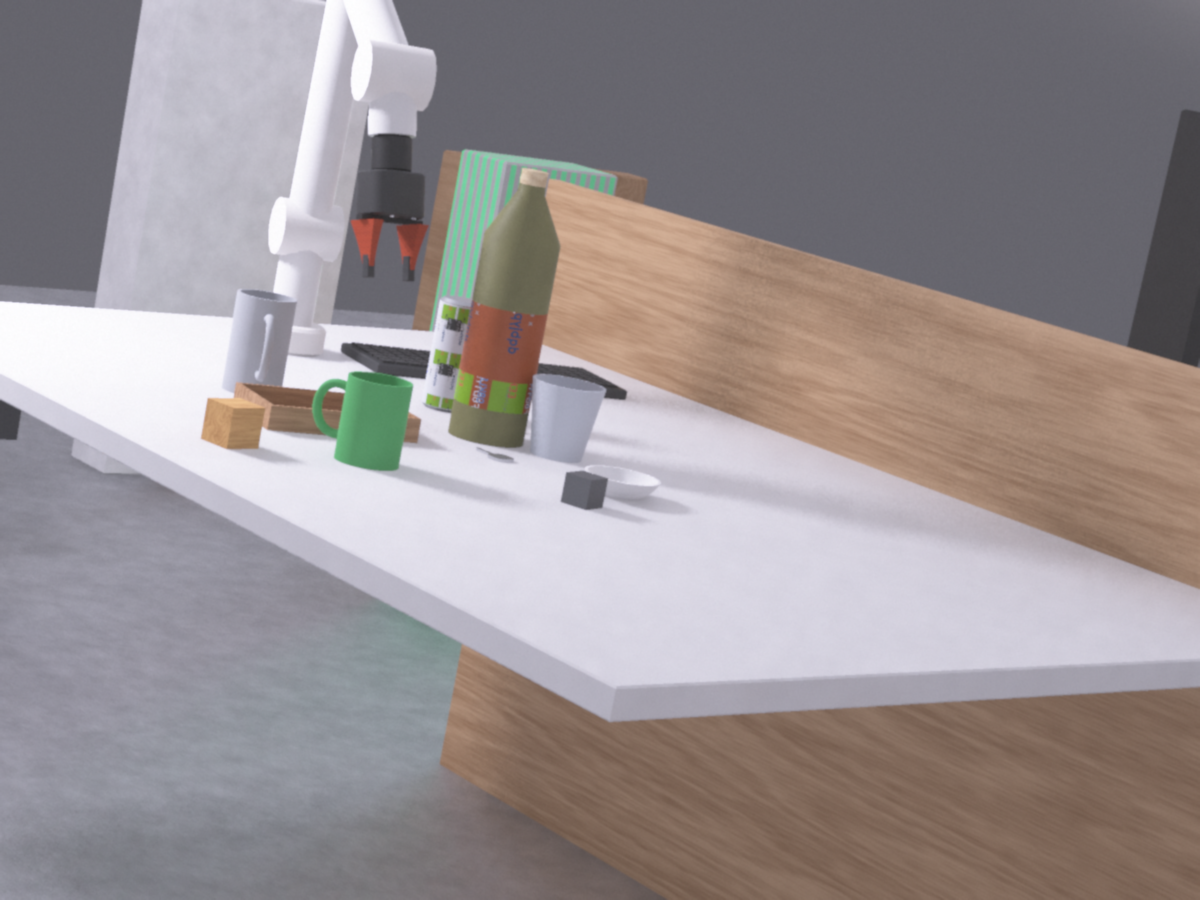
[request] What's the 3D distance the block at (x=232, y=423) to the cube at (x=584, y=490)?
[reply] Around 0.37 m
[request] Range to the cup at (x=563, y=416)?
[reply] Around 2.89 m
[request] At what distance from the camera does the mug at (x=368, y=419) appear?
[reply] Around 2.66 m
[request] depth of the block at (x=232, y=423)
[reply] Around 2.63 m
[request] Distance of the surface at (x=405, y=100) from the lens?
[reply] Around 2.93 m
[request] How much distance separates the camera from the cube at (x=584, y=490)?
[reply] Around 2.68 m
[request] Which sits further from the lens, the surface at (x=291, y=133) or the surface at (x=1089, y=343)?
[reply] The surface at (x=291, y=133)
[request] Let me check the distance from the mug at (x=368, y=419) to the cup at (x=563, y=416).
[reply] Around 0.30 m
